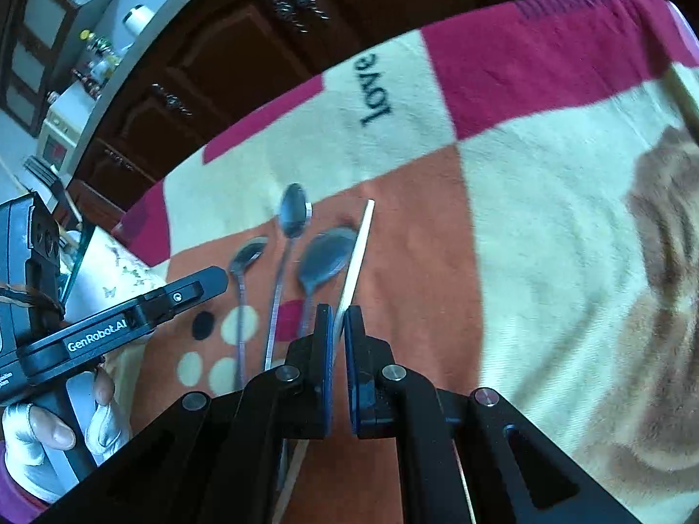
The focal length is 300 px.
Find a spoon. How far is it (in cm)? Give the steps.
Position in the image: (295, 213)
Endpoints: (267, 338), (301, 186)
Apparent span = sqrt((301 - 267)**2 + (338 - 186)**2) = 156 px
Actual span ~ 11.5 cm
Depth = focal length * actual span / apparent span = 300 * 11.5 / 156 = 22.1 cm
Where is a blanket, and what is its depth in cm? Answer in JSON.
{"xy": [531, 148], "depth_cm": 13.7}
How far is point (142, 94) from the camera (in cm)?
63.5
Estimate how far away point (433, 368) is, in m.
0.12
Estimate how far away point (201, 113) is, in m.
0.71
